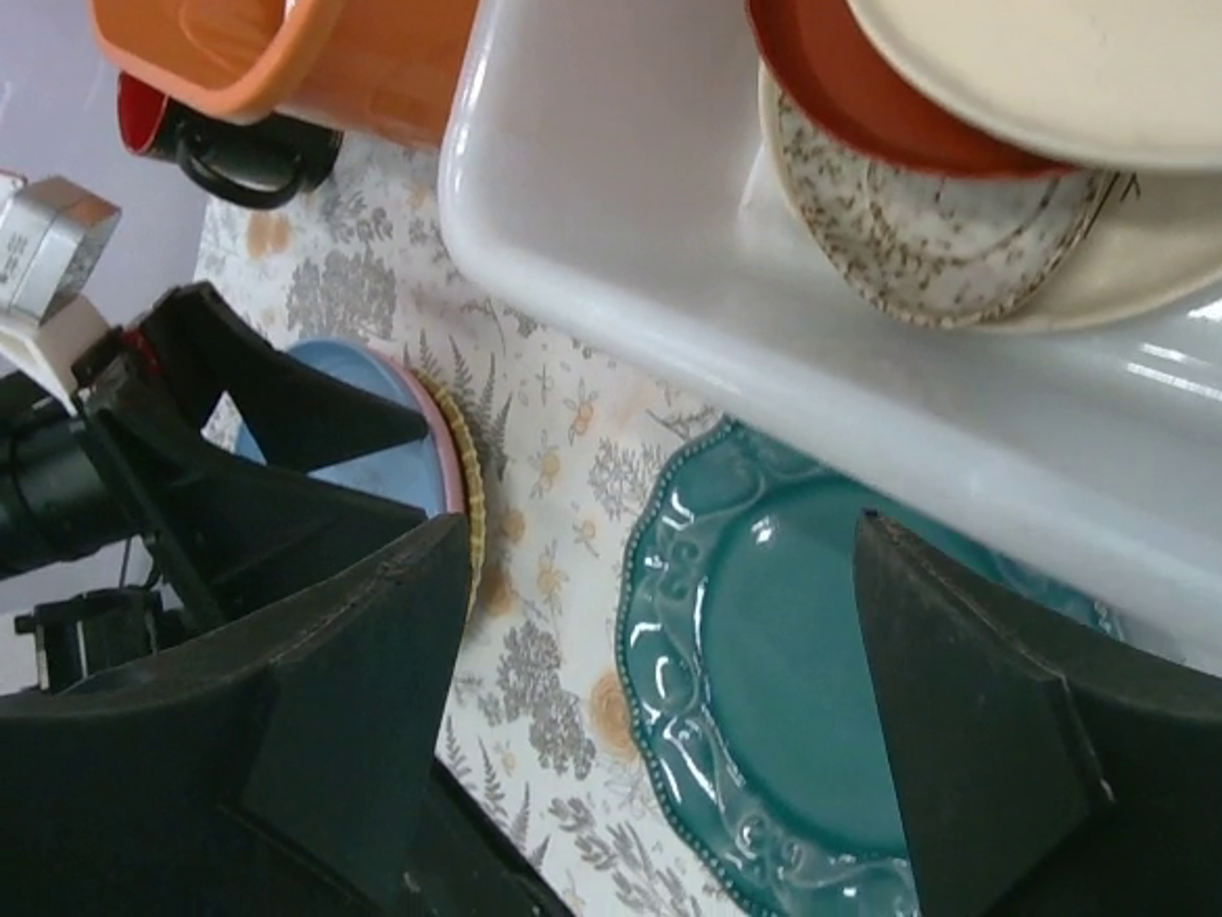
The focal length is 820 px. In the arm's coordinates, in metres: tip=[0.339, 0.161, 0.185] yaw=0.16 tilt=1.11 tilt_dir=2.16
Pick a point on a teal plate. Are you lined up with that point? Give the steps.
Teal plate: at (740, 646)
Going straight down, the gripper lands at: (983, 514)
Gap right in the picture ≈ -0.099 m
Gap up in the picture ≈ -0.055 m
Picture right, in the arm's axes = (cos(yaw), sin(yaw)) = (cos(0.16), sin(0.16)) = (0.987, 0.159)
Picture up, in the arm's axes = (-sin(yaw), cos(yaw)) = (-0.159, 0.987)
Move = gap right × picture right + gap up × picture up = -0.099 × (0.987, 0.159) + (-0.055) × (-0.159, 0.987) = (-0.089, -0.070) m
New position = tip + move = (0.339, 0.161) + (-0.089, -0.070) = (0.250, 0.091) m
Distance to move = √((-0.089)² + (-0.070)²) = 0.113 m
Lined up (within 0.02 m)? 0.113 ≥ 0.02, so no
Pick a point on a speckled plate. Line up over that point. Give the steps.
Speckled plate: at (949, 253)
Going straight down, the gripper lands at: (983, 514)
Gap right in the picture ≈ -0.004 m
Gap up in the picture ≈ 0.088 m
Picture right, in the arm's axes = (cos(yaw), sin(yaw)) = (cos(0.16), sin(0.16)) = (0.987, 0.159)
Picture up, in the arm's axes = (-sin(yaw), cos(yaw)) = (-0.159, 0.987)
Move = gap right × picture right + gap up × picture up = -0.004 × (0.987, 0.159) + 0.088 × (-0.159, 0.987) = (-0.018, 0.086) m
New position = tip + move = (0.339, 0.161) + (-0.018, 0.086) = (0.321, 0.247) m
Distance to move = √((-0.018)² + 0.086²) = 0.088 m
Lined up before moving (within 0.02 m)? 0.088 ≥ 0.02, so no
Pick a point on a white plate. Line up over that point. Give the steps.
White plate: at (1131, 40)
Going straight down, the gripper lands at: (983, 514)
Gap right in the picture ≈ 0.061 m
Gap up in the picture ≈ 0.121 m
Picture right, in the arm's axes = (cos(yaw), sin(yaw)) = (cos(0.16), sin(0.16)) = (0.987, 0.159)
Picture up, in the arm's axes = (-sin(yaw), cos(yaw)) = (-0.159, 0.987)
Move = gap right × picture right + gap up × picture up = 0.061 × (0.987, 0.159) + 0.121 × (-0.159, 0.987) = (0.041, 0.129) m
New position = tip + move = (0.339, 0.161) + (0.041, 0.129) = (0.380, 0.290) m
Distance to move = √(0.041² + 0.129²) = 0.135 m
Lined up before moving (within 0.02 m)? 0.135 ≥ 0.02, so no
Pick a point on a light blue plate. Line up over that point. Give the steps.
Light blue plate: at (402, 473)
Going straight down, the gripper lands at: (983, 514)
Gap right in the picture ≈ -0.313 m
Gap up in the picture ≈ 0.018 m
Picture right, in the arm's axes = (cos(yaw), sin(yaw)) = (cos(0.16), sin(0.16)) = (0.987, 0.159)
Picture up, in the arm's axes = (-sin(yaw), cos(yaw)) = (-0.159, 0.987)
Move = gap right × picture right + gap up × picture up = -0.313 × (0.987, 0.159) + 0.018 × (-0.159, 0.987) = (-0.312, -0.032) m
New position = tip + move = (0.339, 0.161) + (-0.312, -0.032) = (0.027, 0.129) m
Distance to move = √((-0.312)² + (-0.032)²) = 0.314 m
Lined up before moving (within 0.02 m)? 0.314 ≥ 0.02, so no
